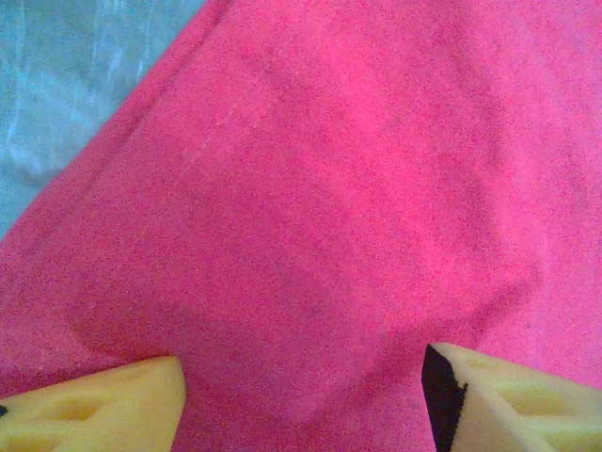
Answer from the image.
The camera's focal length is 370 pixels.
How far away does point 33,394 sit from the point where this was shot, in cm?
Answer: 7.1 centimeters
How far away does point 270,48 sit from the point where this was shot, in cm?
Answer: 9.9 centimeters
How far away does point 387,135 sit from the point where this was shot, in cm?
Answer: 11.6 centimeters
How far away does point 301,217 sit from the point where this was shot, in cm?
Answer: 10.6 centimeters
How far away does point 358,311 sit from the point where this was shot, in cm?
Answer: 11.6 centimeters
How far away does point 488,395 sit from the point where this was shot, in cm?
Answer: 6.6 centimeters
